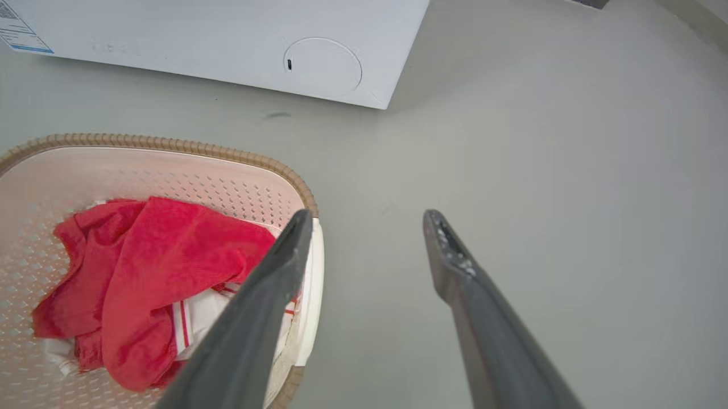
(1) Could you estimate how far the spot at x=190, y=37 is from the camera?
A. 19.2 centimeters
B. 38.5 centimeters
Solution: B
(2) Report the depth value at the spot at x=225, y=127.
A. 27.0 centimeters
B. 47.5 centimeters
C. 83.5 centimeters
Solution: B
(3) What's the depth to the spot at x=61, y=29?
A. 68.6 centimeters
B. 37.6 centimeters
Solution: B
(4) Is the spot at x=147, y=20 out past 20 centimeters from the camera?
A. No
B. Yes
Solution: B
